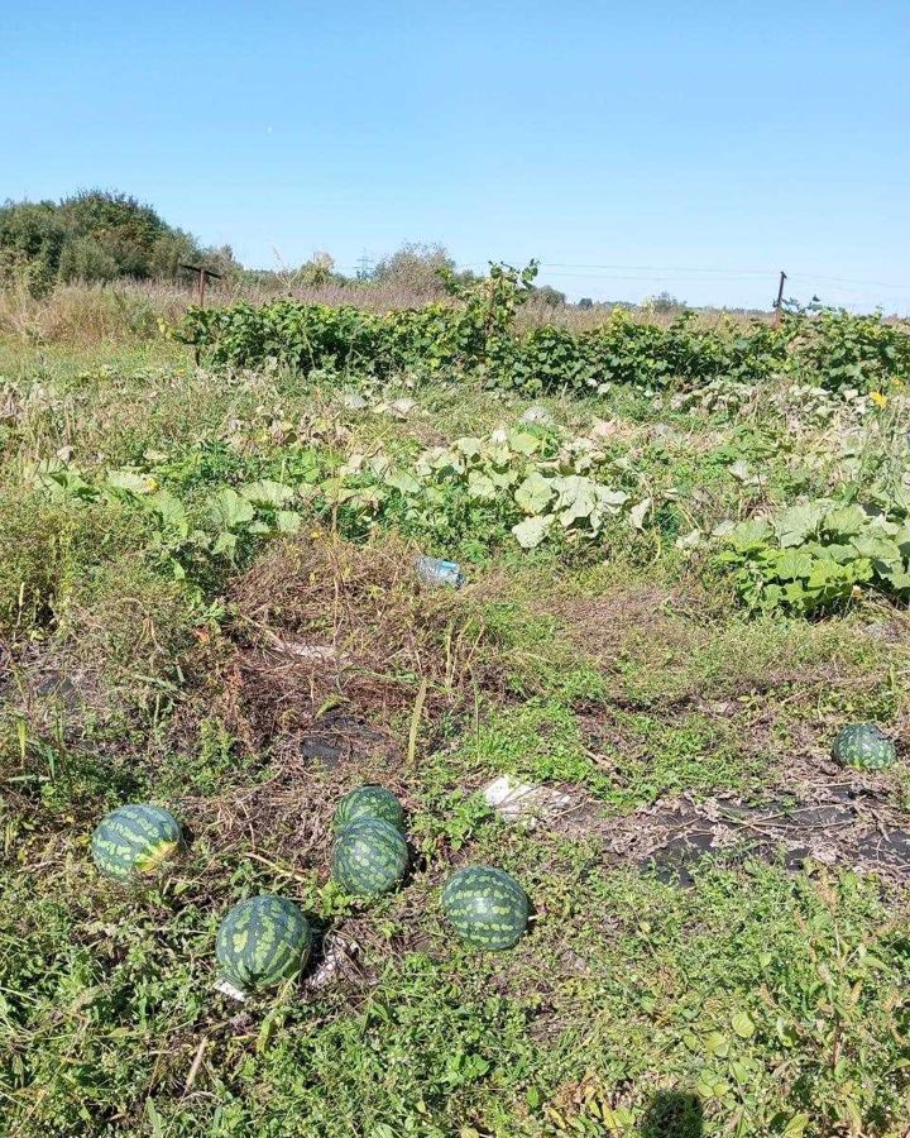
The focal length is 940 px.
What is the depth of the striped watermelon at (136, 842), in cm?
269.9
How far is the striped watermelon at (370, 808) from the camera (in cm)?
297.7
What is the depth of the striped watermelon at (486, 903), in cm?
259.0
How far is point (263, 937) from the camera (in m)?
2.400
